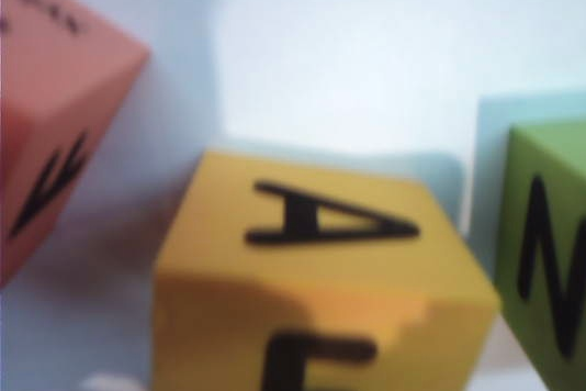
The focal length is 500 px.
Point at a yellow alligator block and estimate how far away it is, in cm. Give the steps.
Pixel: (318, 327)
Edge pixels: (151, 326), (490, 329)
Apparent size = √((490 − 151)² + (329 − 326)²) = 339 px
Actual size ≈ 5.0 cm
Distance = focal length × actual size ÷ apparent size = 500 × 5.0 ÷ 339 = 7.4 cm
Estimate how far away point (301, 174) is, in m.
0.106
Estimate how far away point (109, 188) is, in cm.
11.0
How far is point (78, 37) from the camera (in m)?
0.079
